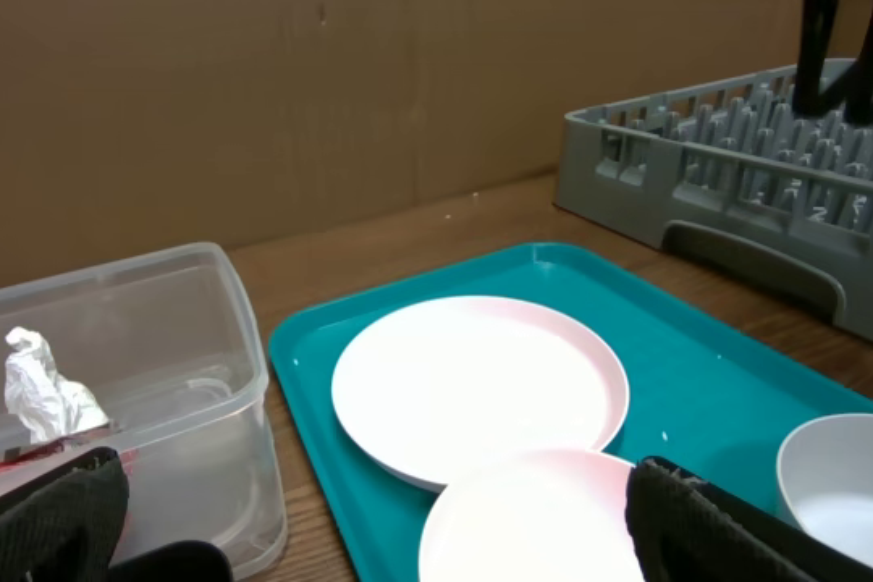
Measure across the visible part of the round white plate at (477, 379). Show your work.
Real size ≈ 18.3 cm
Edge pixels: (341, 420), (610, 350)
Size in the image = sqrt((610 - 341)^2 + (420 - 350)^2) = 278 px
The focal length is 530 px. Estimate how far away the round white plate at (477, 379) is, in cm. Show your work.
Depth = focal length * real size / size in the image = 530 * 18.3 / 278 = 34.9 cm
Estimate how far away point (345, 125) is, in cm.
59.1
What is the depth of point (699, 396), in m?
0.331
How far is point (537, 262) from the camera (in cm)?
49.8
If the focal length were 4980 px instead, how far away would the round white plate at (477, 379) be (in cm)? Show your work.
Depth = focal length * real size / size in the image = 4980 * 18.3 / 278 = 327.8 cm
